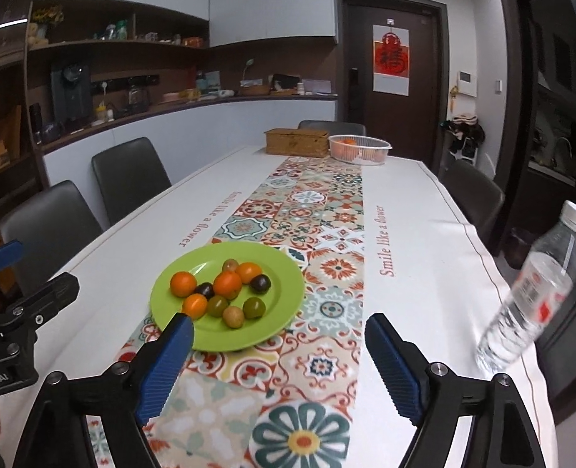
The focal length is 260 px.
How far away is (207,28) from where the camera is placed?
1.55 metres

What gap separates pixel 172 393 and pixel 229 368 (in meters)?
0.07

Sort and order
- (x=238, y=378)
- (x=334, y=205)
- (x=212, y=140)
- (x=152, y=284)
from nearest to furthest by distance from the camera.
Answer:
(x=238, y=378), (x=152, y=284), (x=334, y=205), (x=212, y=140)

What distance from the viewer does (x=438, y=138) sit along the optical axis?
1.84 metres

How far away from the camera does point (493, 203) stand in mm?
473

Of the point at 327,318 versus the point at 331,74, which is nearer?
the point at 327,318

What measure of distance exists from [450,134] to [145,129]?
2.19 m

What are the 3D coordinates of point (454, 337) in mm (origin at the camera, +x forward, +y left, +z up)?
(271, -224, -135)

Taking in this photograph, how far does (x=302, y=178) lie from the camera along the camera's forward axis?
2.524 feet

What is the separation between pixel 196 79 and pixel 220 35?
555 millimetres

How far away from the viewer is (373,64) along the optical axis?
71.17 inches

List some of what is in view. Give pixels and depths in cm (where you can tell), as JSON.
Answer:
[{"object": "green plate", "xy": [276, 289], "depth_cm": 34.9}, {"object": "clear water bottle", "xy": [529, 295]}, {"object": "white basket", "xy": [360, 148], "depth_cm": 86.8}, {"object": "woven box", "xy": [297, 143], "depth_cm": 99.1}]

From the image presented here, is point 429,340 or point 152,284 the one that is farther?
point 152,284

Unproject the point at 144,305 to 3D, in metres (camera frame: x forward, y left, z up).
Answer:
(0.325, 0.210, -0.104)

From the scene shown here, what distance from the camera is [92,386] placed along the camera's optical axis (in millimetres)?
53

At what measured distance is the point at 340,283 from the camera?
371mm

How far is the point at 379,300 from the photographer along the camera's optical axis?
0.34m

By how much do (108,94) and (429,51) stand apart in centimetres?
251.9
